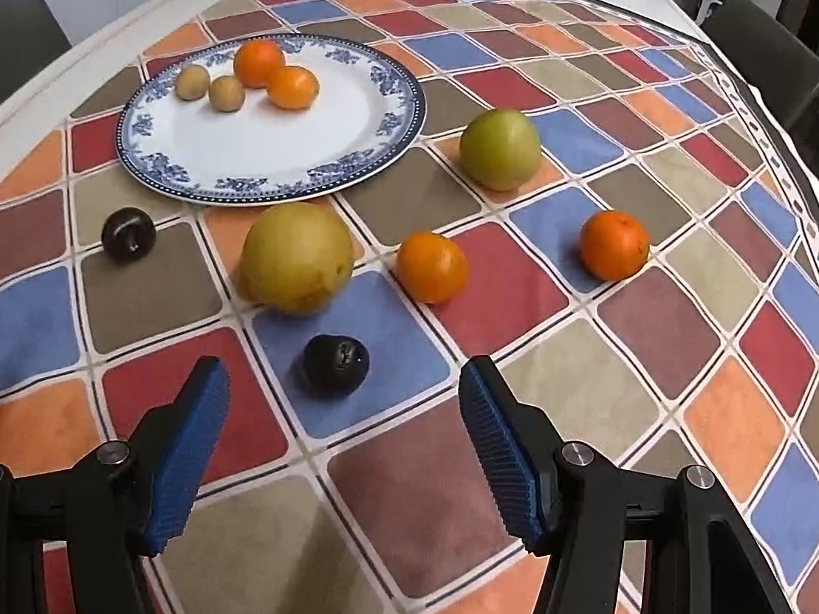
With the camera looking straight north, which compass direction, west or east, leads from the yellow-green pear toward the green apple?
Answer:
east
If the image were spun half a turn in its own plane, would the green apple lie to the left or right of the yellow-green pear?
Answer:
left
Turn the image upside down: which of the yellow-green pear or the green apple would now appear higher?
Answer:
the yellow-green pear
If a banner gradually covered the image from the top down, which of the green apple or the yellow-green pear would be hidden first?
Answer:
the green apple
